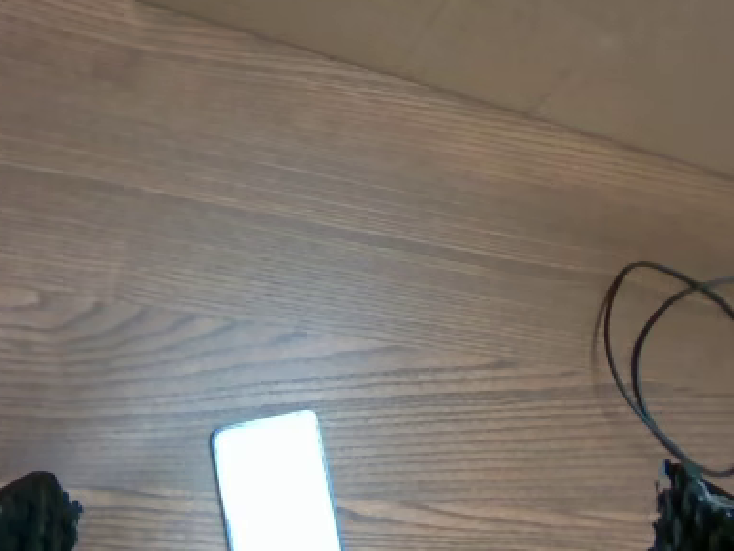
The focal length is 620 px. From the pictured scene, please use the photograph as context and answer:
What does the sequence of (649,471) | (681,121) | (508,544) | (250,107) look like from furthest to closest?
(681,121)
(649,471)
(250,107)
(508,544)

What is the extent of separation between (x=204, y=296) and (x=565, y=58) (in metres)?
0.373

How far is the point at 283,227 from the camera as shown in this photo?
0.494 meters

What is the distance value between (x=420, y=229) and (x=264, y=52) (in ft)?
0.668

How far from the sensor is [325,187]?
1.700ft

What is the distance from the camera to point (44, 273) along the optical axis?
0.420 meters

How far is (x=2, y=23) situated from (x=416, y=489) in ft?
1.531

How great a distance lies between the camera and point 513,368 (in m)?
0.534

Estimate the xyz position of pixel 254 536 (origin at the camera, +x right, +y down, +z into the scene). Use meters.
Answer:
(-0.075, 0.175, 0.411)

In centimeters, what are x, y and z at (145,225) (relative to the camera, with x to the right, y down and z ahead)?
(-16.2, -3.6, 45.5)

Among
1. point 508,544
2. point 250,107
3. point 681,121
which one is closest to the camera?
point 508,544

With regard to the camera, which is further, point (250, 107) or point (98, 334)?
point (250, 107)

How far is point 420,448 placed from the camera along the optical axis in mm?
481

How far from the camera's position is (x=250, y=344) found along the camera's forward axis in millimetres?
457

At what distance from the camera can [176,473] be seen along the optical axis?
1.354ft

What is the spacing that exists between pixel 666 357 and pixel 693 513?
573 millimetres

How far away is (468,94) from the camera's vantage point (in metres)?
0.601

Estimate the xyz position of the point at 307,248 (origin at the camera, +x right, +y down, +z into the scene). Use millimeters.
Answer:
(-47, -21, 497)

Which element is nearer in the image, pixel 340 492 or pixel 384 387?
pixel 340 492

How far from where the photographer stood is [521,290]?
561 millimetres

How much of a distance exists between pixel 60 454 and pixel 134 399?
55mm

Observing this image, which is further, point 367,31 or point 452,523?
point 367,31

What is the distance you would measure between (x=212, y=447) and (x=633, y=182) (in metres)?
0.502
